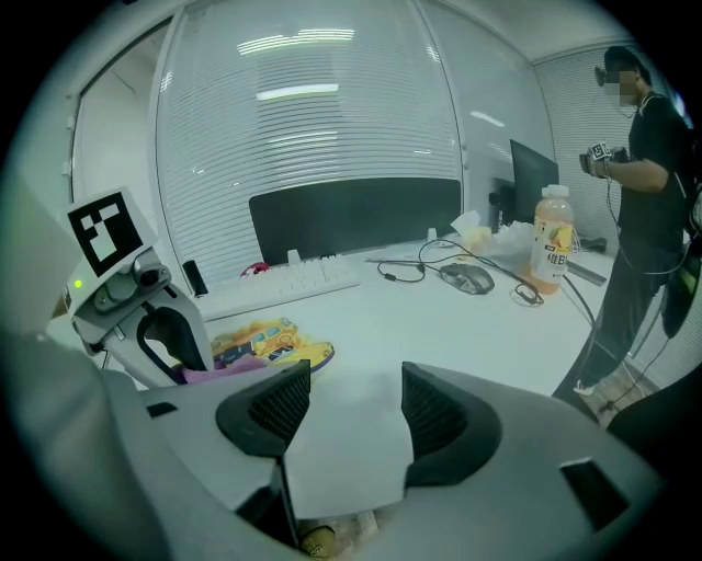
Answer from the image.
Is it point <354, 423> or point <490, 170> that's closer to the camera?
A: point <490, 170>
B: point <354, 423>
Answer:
B
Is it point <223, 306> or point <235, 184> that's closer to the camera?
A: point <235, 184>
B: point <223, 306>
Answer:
B
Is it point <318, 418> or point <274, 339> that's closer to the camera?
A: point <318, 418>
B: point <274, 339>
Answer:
A
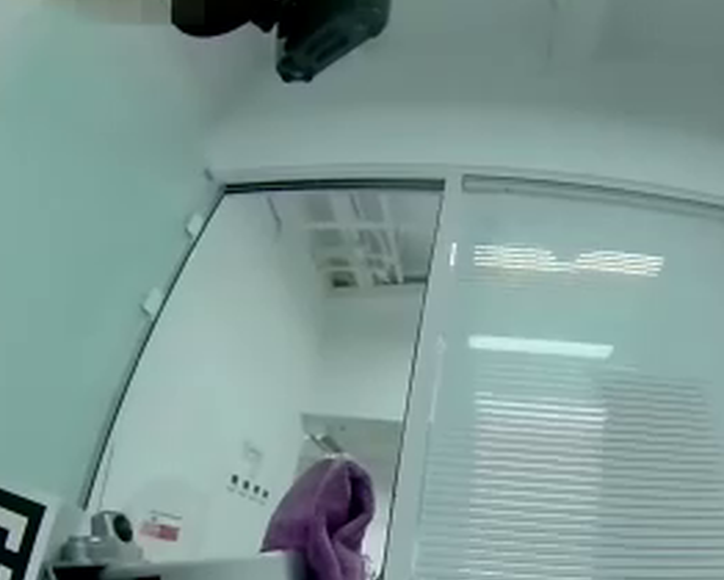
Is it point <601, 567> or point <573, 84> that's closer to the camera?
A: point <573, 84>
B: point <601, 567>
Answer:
B
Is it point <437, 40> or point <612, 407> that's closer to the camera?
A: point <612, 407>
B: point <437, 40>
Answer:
A
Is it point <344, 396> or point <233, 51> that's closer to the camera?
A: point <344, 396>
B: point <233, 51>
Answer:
B
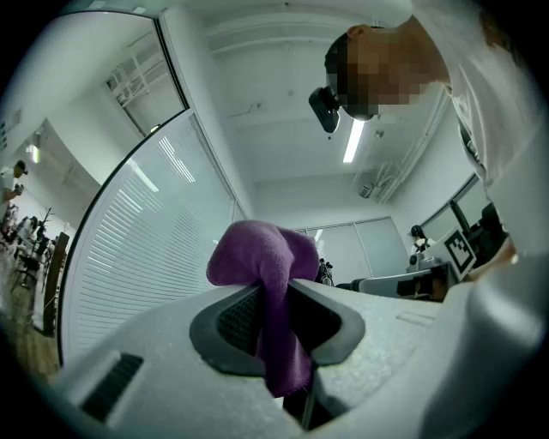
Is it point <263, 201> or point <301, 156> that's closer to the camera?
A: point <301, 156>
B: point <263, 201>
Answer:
A
